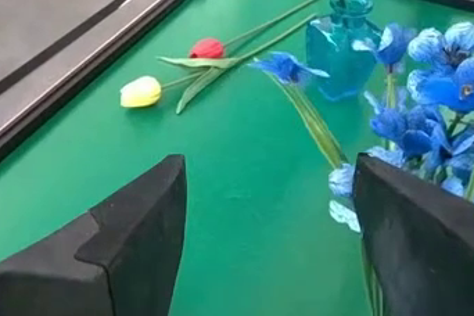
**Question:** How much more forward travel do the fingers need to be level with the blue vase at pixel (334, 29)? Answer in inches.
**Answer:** 15.3 in.

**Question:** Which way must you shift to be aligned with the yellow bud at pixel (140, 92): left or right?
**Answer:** Left.

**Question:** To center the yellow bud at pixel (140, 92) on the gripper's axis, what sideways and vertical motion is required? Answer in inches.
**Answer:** 4.7 in to the left and 4.7 in down.

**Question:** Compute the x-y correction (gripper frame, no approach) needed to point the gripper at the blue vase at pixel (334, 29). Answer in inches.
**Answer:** 3.9 in to the right and 1.7 in down.

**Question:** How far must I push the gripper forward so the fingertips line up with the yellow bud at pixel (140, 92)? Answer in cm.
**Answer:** 39.5 cm.

